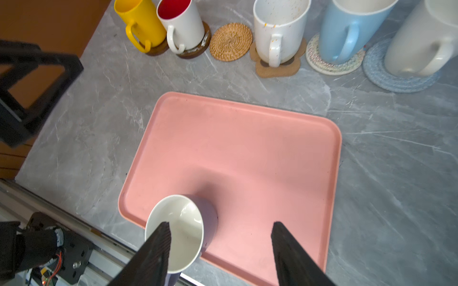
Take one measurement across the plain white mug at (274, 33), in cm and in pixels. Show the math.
Real span ≈ 8.1 cm
Endpoints: (254, 33), (303, 33)
Apparent span = 303 − 254 = 49 px
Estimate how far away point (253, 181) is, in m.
0.288
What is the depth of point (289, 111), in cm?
29.6
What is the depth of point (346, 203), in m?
0.248
